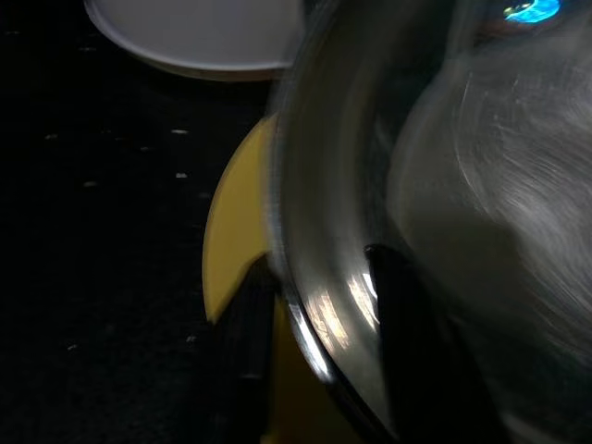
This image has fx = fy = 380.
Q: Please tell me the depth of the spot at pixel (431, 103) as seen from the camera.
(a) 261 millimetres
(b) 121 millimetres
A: b
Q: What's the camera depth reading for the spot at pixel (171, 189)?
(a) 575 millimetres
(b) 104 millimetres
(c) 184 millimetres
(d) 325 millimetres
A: c
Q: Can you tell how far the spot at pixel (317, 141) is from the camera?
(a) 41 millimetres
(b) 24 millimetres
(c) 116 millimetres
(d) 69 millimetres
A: c
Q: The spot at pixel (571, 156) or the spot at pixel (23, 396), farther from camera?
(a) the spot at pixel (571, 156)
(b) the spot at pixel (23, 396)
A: b
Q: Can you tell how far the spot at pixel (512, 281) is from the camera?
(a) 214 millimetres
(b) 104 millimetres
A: b
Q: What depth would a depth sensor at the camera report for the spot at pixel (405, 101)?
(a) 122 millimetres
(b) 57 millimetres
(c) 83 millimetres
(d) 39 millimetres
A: a
